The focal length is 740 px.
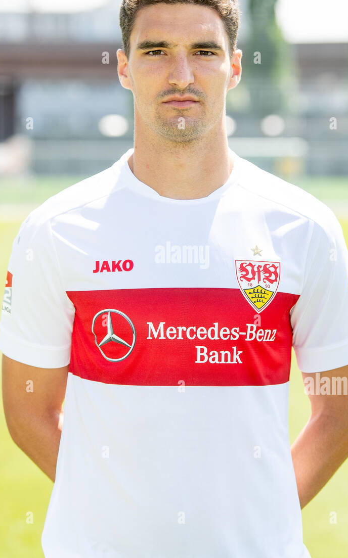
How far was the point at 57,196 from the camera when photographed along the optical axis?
211cm

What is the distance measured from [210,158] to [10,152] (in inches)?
1461

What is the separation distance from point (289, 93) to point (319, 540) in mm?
34443

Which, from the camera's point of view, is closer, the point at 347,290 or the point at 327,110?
the point at 347,290

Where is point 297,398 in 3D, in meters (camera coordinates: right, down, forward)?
(1.19, 1.15, 7.17)

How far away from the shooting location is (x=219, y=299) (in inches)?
77.0

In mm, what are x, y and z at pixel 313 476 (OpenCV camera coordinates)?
(426, 603, 2259)

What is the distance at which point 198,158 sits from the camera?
2052 mm

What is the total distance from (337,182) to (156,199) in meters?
31.6

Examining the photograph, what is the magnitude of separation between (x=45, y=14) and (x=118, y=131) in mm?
15020

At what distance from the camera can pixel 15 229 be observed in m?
19.9

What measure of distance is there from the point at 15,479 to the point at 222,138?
3981mm

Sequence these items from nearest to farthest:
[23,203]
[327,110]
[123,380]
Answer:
[123,380] → [23,203] → [327,110]

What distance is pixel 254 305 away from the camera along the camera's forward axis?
6.44 feet

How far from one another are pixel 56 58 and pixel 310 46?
12703mm

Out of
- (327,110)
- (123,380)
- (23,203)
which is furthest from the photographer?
(327,110)

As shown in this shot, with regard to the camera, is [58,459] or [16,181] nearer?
[58,459]

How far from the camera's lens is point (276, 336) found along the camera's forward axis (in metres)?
2.00

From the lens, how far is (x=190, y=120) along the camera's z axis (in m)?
1.98

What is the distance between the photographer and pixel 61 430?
2123mm

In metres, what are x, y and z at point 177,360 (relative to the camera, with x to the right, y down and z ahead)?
(0.01, 0.21, 1.93)

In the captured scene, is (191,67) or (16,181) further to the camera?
(16,181)

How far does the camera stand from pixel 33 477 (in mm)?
5429
